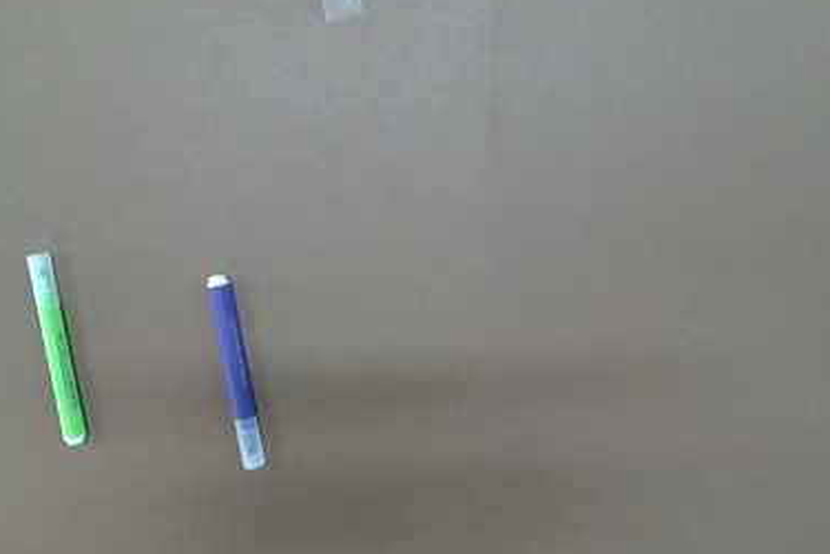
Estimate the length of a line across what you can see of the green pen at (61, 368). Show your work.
Physical size ~ 13.3 cm
Endpoints: (38, 253), (77, 444)
Size in pixels = sqrt((77 - 38)**2 + (444 - 253)**2) = 195 px
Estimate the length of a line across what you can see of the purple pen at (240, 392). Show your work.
Physical size ~ 13.3 cm
Endpoints: (217, 276), (256, 467)
Size in pixels = sqrt((256 - 217)**2 + (467 - 276)**2) = 195 px
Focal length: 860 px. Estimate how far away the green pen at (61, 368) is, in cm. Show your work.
Distance = focal length * physical size / size in pixels = 860 * 13.3 / 195 = 58.7 cm
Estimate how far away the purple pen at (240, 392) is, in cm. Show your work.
Distance = focal length * physical size / size in pixels = 860 * 13.3 / 195 = 58.7 cm
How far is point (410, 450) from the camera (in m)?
0.584
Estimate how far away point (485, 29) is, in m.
0.531
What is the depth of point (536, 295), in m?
0.559
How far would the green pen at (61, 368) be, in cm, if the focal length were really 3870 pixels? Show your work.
Distance = focal length * physical size / size in pixels = 3870 * 13.3 / 195 = 264.0 cm
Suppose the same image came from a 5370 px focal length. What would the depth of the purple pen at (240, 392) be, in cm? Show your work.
Distance = focal length * physical size / size in pixels = 5370 * 13.3 / 195 = 366.3 cm
